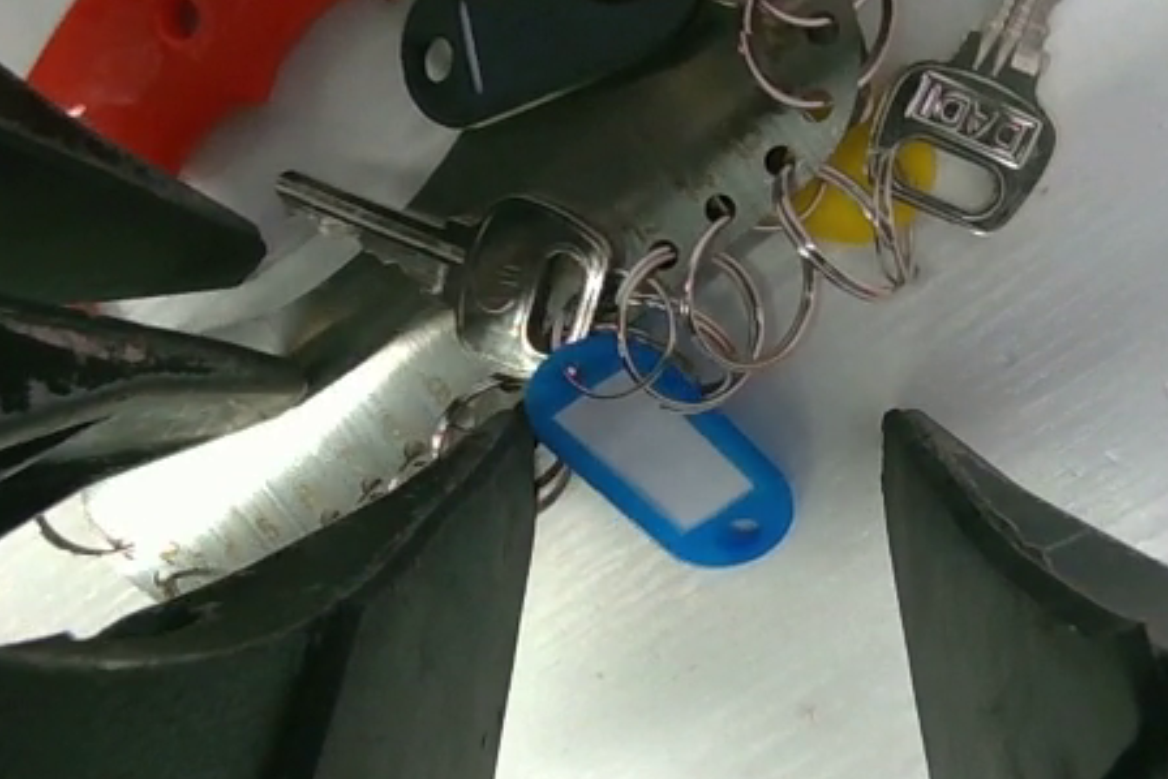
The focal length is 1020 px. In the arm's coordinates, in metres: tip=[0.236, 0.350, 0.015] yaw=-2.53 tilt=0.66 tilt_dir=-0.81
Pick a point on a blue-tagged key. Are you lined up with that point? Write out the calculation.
Blue-tagged key: pixel (689, 478)
Going straight down, the gripper lands at: (709, 428)
Error right in the image ≈ -0.002 m
Error up in the image ≈ -0.007 m
Image right, in the arm's axes = (cos(yaw), sin(yaw)) = (cos(-2.53), sin(-2.53)) = (-0.819, -0.574)
Image up, in the arm's axes = (-sin(yaw), cos(yaw)) = (0.574, -0.819)
Move = error right × image right + error up × image up = -0.002 × (-0.819, -0.574) + (-0.007) × (0.574, -0.819) = (-0.002, 0.007) m
Target = tip + move = (0.236, 0.350) + (-0.002, 0.007) = (0.234, 0.357) m
Length of the move = √((-0.002)² + 0.007²) = 0.007 m
Lined up (within 0.02 m)? 0.007 < 0.02, so yes
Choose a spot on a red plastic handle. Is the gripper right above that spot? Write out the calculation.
Red plastic handle: pixel (175, 37)
Going straight down, the gripper lands at: (709, 428)
Error right in the image ≈ -0.077 m
Error up in the image ≈ 0.056 m
Image right, in the arm's axes = (cos(yaw), sin(yaw)) = (cos(-2.53), sin(-2.53)) = (-0.819, -0.574)
Image up, in the arm's axes = (-sin(yaw), cos(yaw)) = (0.574, -0.819)
Move = error right × image right + error up × image up = -0.077 × (-0.819, -0.574) + 0.056 × (0.574, -0.819) = (0.095, -0.002) m
Target = tip + move = (0.236, 0.350) + (0.095, -0.002) = (0.331, 0.348) m
Length of the move = √(0.095² + (-0.002)²) = 0.095 m
Lined up (within 0.02 m)? 0.095 ≥ 0.02, so no
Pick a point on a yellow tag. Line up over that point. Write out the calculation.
Yellow tag: pixel (835, 220)
Going straight down, the gripper lands at: (709, 428)
Error right in the image ≈ 0.017 m
Error up in the image ≈ 0.032 m
Image right, in the arm's axes = (cos(yaw), sin(yaw)) = (cos(-2.53), sin(-2.53)) = (-0.819, -0.574)
Image up, in the arm's axes = (-sin(yaw), cos(yaw)) = (0.574, -0.819)
Move = error right × image right + error up × image up = 0.017 × (-0.819, -0.574) + 0.032 × (0.574, -0.819) = (0.004, -0.036) m
Target = tip + move = (0.236, 0.350) + (0.004, -0.036) = (0.240, 0.314) m
Length of the move = √(0.004² + (-0.036)²) = 0.036 m
Lined up already (within 0.02 m)? 0.036 ≥ 0.02, so no
